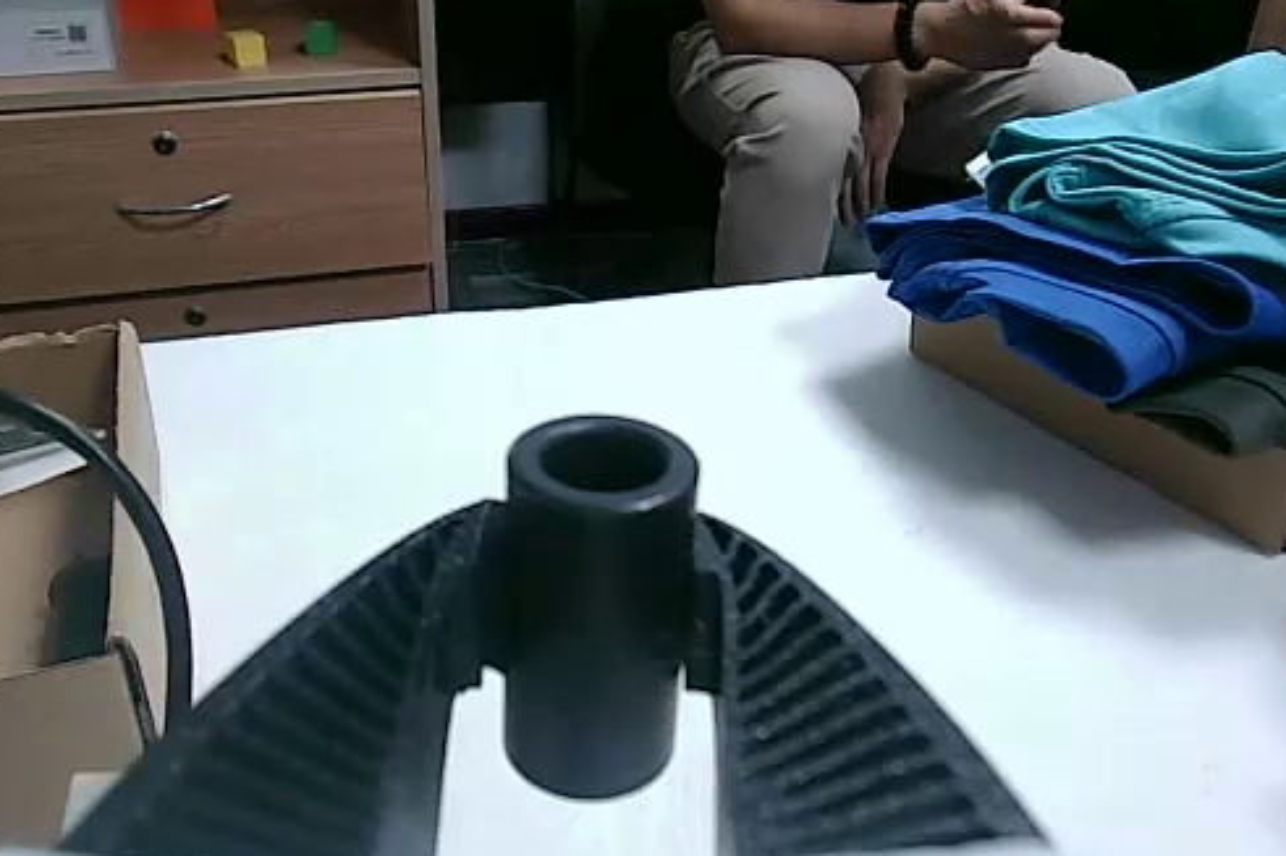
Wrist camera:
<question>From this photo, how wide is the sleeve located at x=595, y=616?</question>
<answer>2.1cm.</answer>
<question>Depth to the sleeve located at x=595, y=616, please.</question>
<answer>12.1cm.</answer>
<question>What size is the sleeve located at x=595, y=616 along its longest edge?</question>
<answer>4.3cm.</answer>
